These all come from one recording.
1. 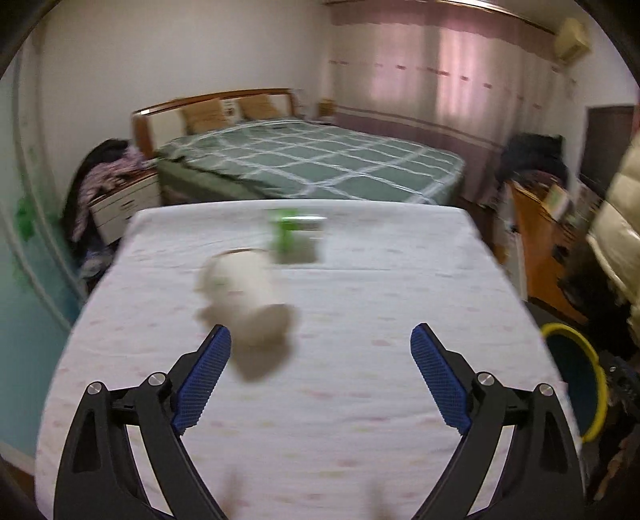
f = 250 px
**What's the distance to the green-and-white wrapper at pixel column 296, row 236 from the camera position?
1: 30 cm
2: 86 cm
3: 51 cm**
1

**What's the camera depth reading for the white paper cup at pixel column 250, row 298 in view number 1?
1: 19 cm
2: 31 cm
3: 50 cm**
1

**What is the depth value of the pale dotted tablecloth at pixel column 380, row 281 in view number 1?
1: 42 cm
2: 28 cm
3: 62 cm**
2

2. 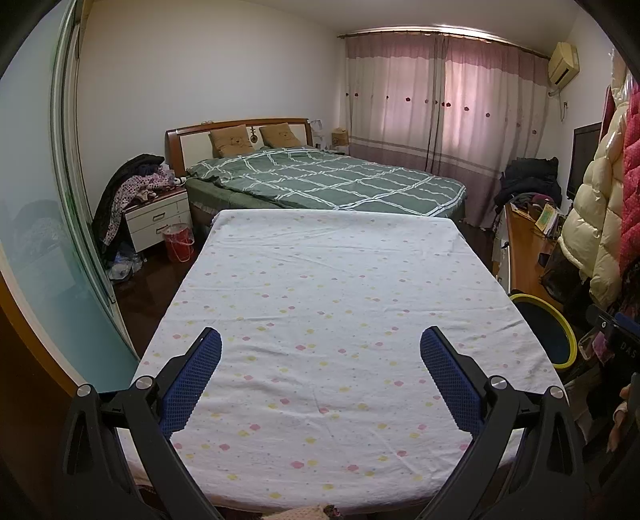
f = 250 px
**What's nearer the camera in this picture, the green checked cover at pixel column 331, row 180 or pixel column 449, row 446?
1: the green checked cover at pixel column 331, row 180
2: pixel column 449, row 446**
2

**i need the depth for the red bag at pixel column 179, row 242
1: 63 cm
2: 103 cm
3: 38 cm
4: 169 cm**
4

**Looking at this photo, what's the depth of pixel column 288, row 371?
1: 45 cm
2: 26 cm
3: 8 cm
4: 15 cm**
2

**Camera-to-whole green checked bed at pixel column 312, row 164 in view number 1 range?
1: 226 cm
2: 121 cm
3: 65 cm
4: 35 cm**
2

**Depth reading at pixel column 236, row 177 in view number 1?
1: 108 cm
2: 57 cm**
1

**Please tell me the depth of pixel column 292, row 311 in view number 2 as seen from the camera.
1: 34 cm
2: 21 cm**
1

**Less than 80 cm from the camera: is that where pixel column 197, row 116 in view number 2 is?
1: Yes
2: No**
2

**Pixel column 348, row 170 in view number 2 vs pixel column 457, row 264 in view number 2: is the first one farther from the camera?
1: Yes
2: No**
1

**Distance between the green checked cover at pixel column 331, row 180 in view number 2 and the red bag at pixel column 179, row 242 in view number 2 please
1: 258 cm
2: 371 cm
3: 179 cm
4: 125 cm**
4

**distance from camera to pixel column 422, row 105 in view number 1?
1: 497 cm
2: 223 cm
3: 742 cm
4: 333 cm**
2

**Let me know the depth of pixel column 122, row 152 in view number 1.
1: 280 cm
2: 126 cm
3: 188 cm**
2

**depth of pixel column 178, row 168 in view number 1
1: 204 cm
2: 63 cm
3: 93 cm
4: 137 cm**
4

